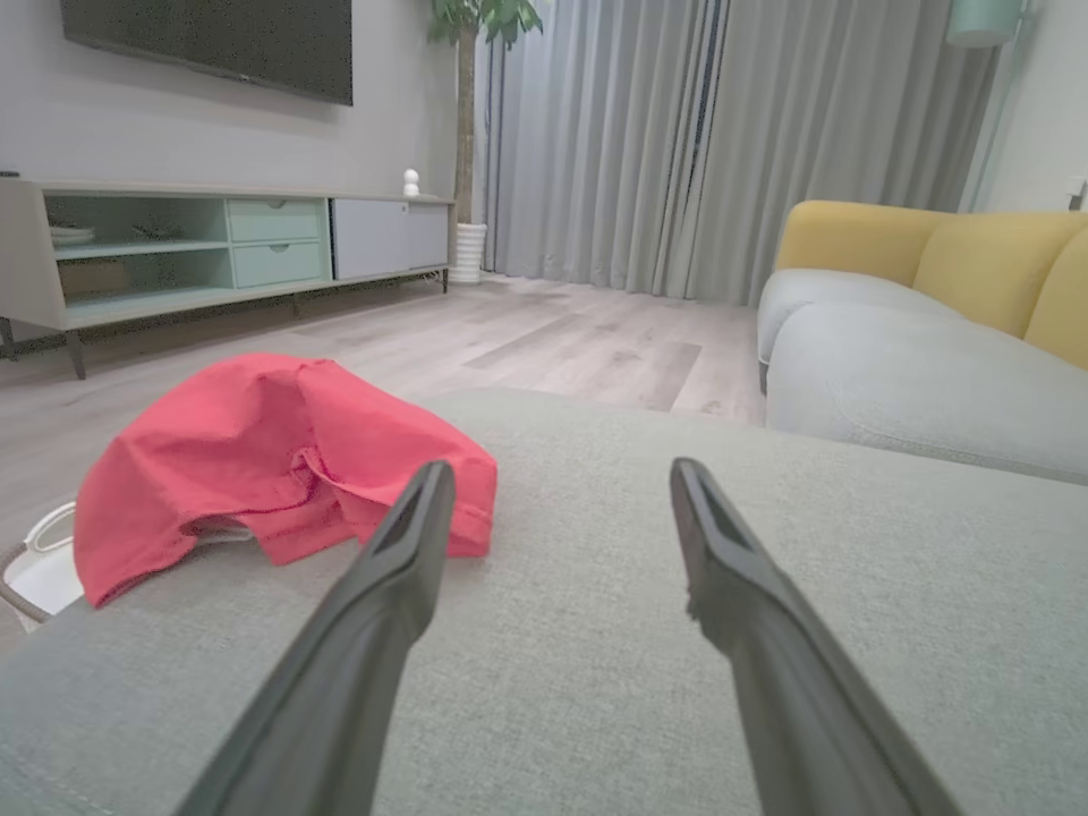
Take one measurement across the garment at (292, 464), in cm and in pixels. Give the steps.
Physical size ≈ 21.8 cm
Edge pixels: (78, 493), (474, 440)
Size in the image = √((474 - 78)² + (493 - 440)²) = 400 px
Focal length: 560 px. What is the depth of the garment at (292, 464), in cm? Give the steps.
Depth = focal length × physical size / size in the image = 560 × 21.8 / 400 = 30.5 cm
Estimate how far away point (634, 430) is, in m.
0.477
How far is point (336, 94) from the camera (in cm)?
237.8
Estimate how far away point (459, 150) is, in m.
3.143
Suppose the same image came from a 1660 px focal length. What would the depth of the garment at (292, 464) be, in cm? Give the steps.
Depth = focal length × physical size / size in the image = 1660 × 21.8 / 400 = 90.5 cm
